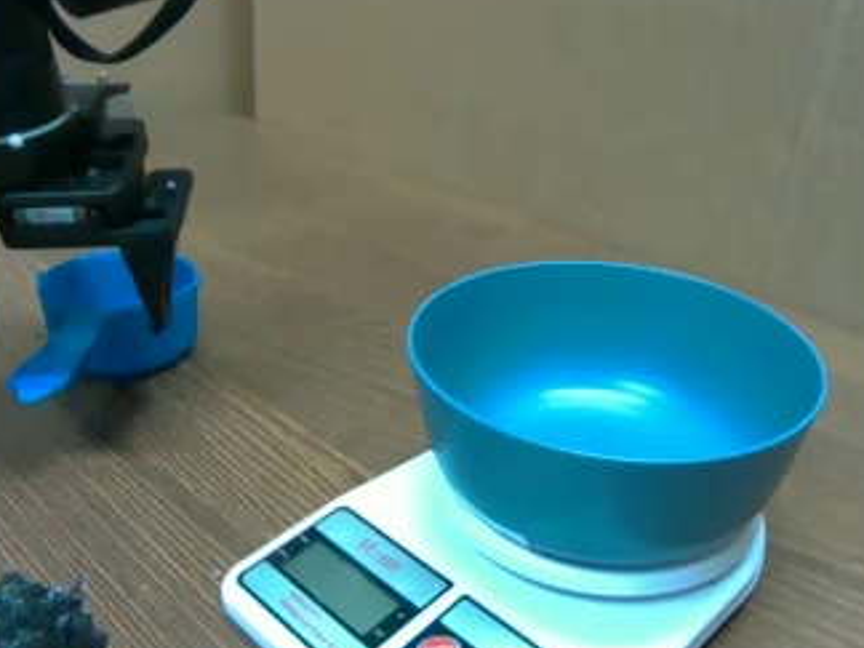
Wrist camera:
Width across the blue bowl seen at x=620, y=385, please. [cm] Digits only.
13
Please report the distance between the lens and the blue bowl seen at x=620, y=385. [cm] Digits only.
43
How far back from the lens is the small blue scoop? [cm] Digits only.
47
